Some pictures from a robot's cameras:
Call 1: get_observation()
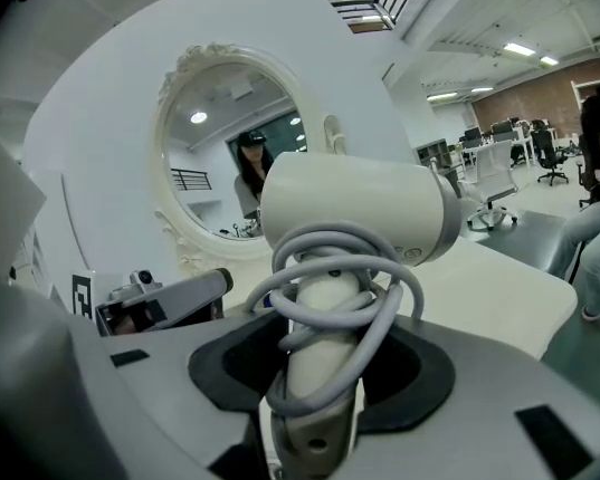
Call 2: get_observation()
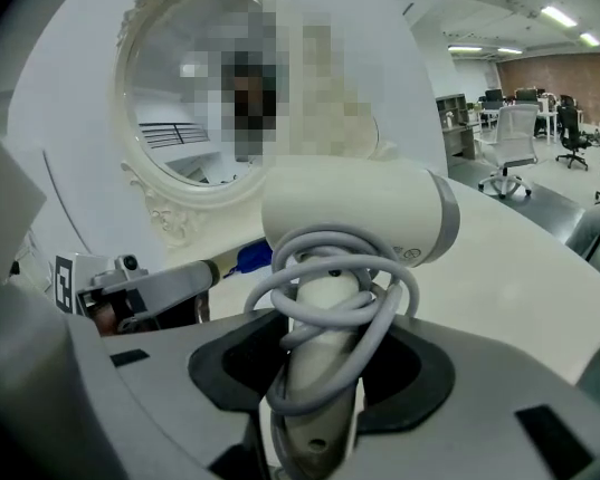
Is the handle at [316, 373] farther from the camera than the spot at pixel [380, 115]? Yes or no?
no
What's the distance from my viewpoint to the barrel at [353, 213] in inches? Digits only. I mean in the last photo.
3.6
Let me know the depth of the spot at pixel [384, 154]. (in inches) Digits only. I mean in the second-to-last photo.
15.7
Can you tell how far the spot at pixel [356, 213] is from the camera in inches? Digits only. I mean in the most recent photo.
3.6
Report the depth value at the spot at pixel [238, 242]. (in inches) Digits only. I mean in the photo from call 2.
12.6
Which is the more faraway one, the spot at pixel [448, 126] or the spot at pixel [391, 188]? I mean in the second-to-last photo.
spot at pixel [448, 126]
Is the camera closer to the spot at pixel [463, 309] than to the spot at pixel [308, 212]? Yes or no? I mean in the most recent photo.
no
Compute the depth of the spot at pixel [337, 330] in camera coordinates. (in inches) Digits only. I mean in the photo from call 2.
3.2
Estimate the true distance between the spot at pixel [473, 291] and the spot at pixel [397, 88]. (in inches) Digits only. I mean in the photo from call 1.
166.4
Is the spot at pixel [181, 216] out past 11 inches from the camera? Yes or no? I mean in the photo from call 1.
yes
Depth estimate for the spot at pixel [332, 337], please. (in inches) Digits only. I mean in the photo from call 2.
3.2
